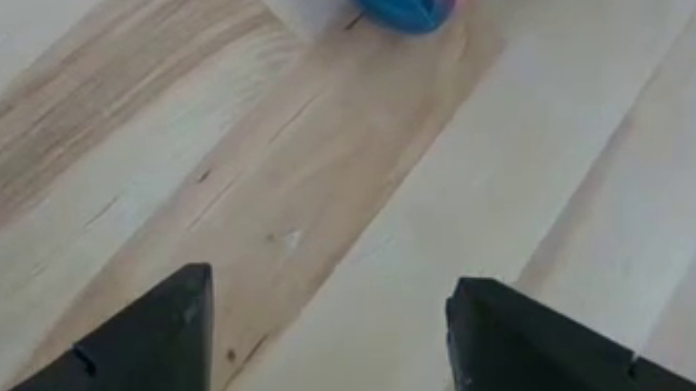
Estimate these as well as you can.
What is the distance between the camera and point (93, 183)?
[A] 15 centimetres
[B] 52 centimetres
[C] 28 centimetres
[D] 97 centimetres
Answer: [A]
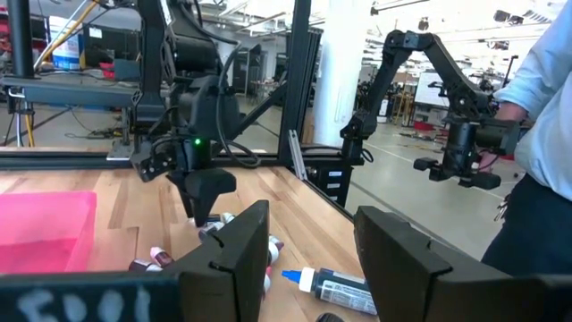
What is the distance between the camera and point (298, 258)?
[A] 10 centimetres
[B] 19 centimetres
[C] 38 centimetres
Answer: [C]
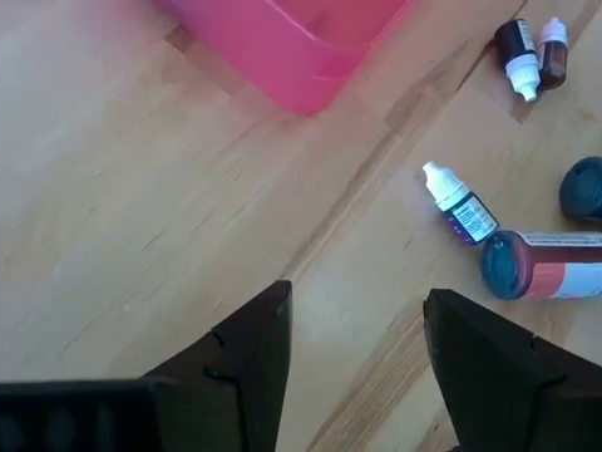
What is the distance between the camera and point (489, 210)?
[A] 42 centimetres
[B] 11 centimetres
[C] 22 centimetres
Answer: [C]
